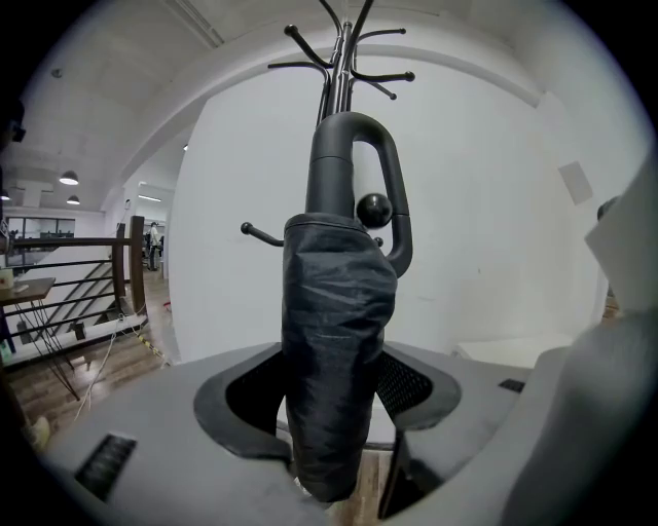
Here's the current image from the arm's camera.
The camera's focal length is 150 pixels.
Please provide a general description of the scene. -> A folded black umbrella with a curved handle is in front of a coat stand, against a plain white wall. The grey parts of a gripper surround the lower part of the view. To the left, there is a railing, a wooden floor and a further area of the room with hanging lamps.
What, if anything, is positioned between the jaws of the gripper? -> A folded black umbrella
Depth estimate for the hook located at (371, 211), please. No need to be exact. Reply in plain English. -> Seen from the camera, the hook located at (371, 211) lies at a depth of 10 centimetres.
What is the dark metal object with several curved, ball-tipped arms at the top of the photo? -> It is a coat rack.
